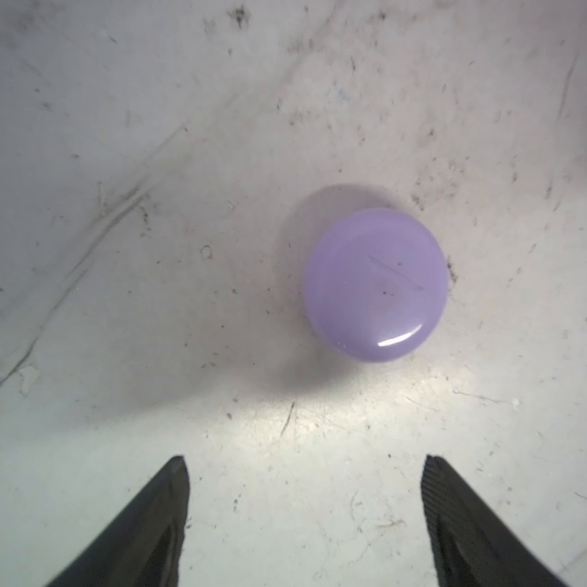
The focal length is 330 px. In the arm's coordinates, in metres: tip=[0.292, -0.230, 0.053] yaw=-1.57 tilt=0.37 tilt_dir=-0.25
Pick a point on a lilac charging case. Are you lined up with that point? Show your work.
Lilac charging case: at (373, 283)
Going straight down, the gripper lands at: (297, 415)
Gap right in the picture ≈ 0.023 m
Gap up in the picture ≈ 0.051 m
Picture right, in the arm's axes = (cos(yaw), sin(yaw)) = (cos(-1.57), sin(-1.57)) = (0.001, -1.000)
Picture up, in the arm's axes = (-sin(yaw), cos(yaw)) = (1.000, 0.001)
Move = gap right × picture right + gap up × picture up = 0.023 × (0.001, -1.000) + 0.051 × (1.000, 0.001) = (0.051, -0.023) m
Target = tip + move = (0.292, -0.230) + (0.051, -0.023) = (0.343, -0.253) m
Distance to move = √(0.051² + (-0.023)²) = 0.056 m
Lined up (within 0.02 m)? 0.056 ≥ 0.02, so no
